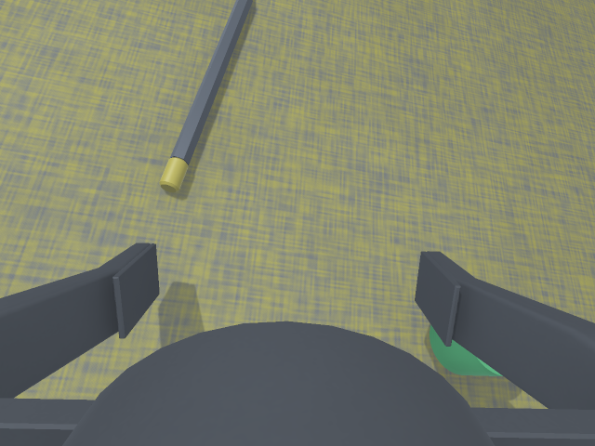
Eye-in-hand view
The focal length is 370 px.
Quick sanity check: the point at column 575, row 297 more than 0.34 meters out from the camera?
no
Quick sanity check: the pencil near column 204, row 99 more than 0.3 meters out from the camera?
no
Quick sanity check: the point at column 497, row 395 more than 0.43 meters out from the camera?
no
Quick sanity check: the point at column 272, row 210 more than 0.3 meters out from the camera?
no
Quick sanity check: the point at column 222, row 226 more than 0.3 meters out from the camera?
no
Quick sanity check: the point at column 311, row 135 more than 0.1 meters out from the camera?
yes
